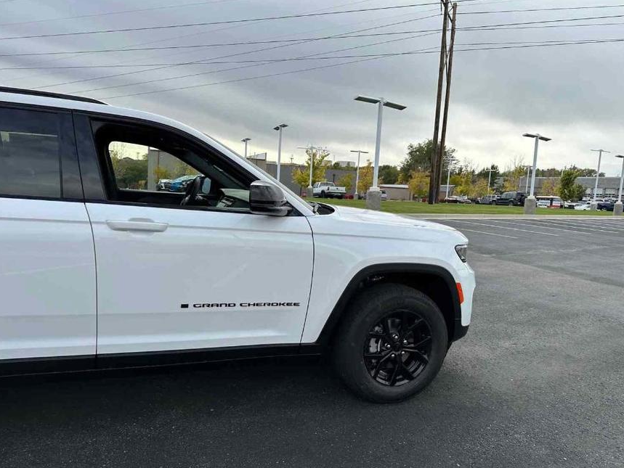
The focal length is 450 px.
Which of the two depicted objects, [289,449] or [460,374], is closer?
[289,449]

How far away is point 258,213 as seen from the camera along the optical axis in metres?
2.65

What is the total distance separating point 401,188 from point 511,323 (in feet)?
234

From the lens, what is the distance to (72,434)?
8.64ft

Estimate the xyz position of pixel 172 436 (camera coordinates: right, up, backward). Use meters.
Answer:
(-0.83, -1.20, -2.65)

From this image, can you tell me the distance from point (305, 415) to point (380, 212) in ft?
5.59

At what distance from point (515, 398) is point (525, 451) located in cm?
72

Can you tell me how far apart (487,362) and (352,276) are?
6.31 feet

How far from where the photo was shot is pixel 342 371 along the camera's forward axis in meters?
2.98

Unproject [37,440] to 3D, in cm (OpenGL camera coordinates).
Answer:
(-156, -117, -255)

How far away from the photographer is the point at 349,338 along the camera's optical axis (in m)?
2.92

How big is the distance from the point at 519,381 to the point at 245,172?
9.04 feet

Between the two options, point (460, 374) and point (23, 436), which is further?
point (460, 374)

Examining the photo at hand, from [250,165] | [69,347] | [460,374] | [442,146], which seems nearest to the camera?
[69,347]

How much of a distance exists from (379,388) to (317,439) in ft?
1.94

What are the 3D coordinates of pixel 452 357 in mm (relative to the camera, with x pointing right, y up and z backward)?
(1287, -1128, -4046)

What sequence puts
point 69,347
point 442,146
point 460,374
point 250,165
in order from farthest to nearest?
point 442,146 > point 460,374 > point 250,165 > point 69,347

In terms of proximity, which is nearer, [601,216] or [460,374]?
[460,374]

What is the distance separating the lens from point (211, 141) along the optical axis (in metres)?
2.74

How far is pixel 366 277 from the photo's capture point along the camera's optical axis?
2905 millimetres

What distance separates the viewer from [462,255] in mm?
3321

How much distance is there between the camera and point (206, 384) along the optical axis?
3346 mm

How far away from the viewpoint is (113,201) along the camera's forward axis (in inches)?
97.2
